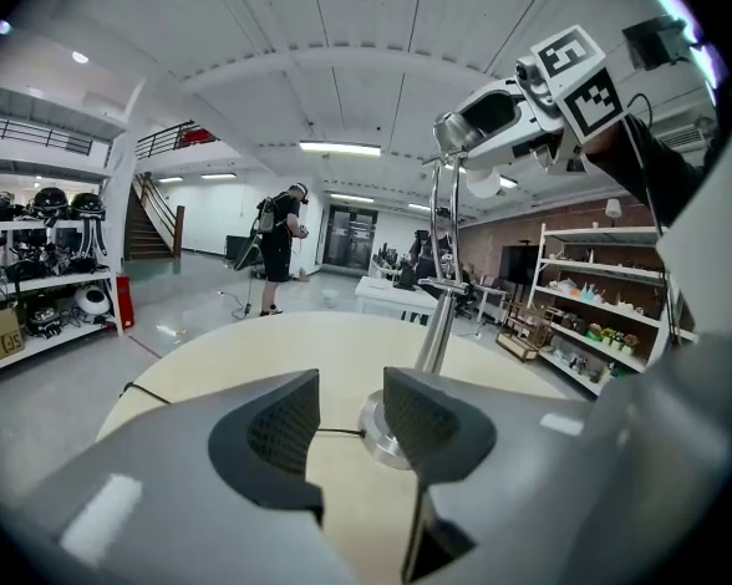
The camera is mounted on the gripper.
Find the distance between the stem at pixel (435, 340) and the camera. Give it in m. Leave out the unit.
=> 0.23
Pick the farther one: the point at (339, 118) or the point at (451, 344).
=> point at (339, 118)
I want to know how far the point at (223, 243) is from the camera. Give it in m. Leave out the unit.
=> 3.99
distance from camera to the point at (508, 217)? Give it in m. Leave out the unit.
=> 3.78
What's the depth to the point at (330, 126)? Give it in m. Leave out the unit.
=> 2.24
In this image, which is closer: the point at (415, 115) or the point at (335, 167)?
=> point at (415, 115)
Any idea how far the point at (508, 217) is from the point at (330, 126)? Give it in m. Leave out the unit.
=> 4.36
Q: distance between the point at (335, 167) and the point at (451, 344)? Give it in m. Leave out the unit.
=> 4.48
